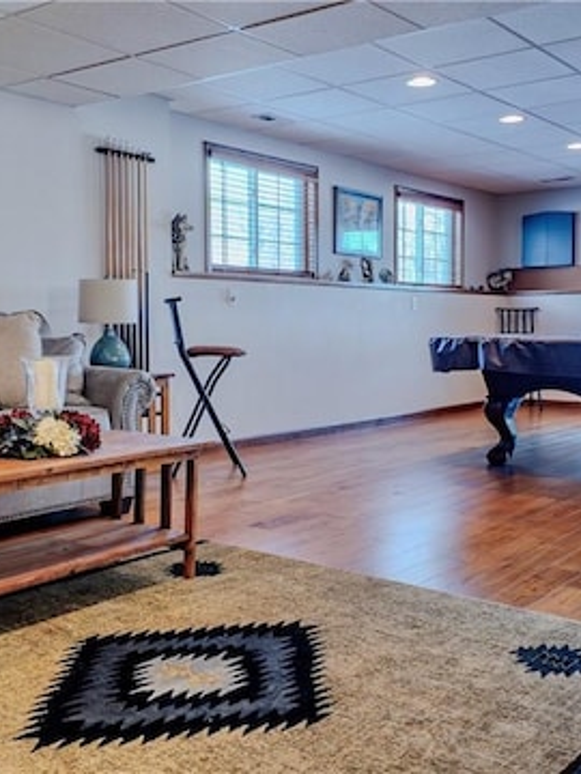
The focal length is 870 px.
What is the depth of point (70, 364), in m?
4.207
